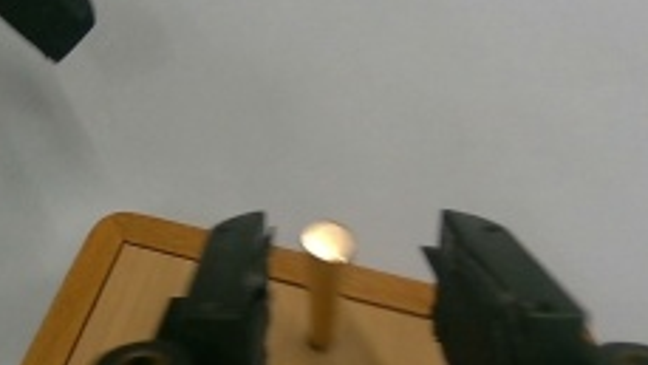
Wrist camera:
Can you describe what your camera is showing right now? Two dark gripper fingers reach in from the bottom of the view, with a thin golden-brown peg standing between them on a wooden board. The board has a darker border and a rounded corner, and a plain grey surface fills most of the rest. Part of a dark object shows at the top left.
how much behind the thin brass-coloured peg @ <321, 284> is point <391, 355>
Reply in plain English. Estimated 3.5 cm.
Tell me how far it is between point <558, 360> and the thin brass-coloured peg @ <321, 284>. Reply in plain English. Straight line: 3.9 cm.
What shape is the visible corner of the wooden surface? Rounded
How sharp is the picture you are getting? Blurry, with soft edges
Say the depth of the wooden board @ <128, 301>. Reply in plain English. 13.3 cm.
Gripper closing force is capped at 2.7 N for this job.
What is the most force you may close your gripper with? My closing force is capped at 2.7 N.
